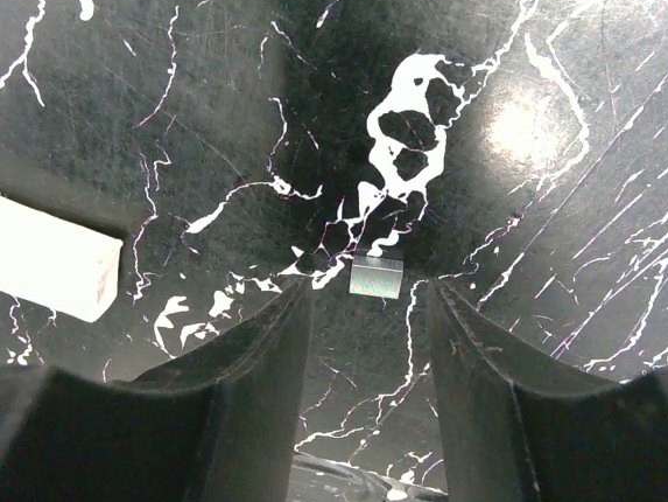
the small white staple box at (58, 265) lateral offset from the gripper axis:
Left: 4 inches
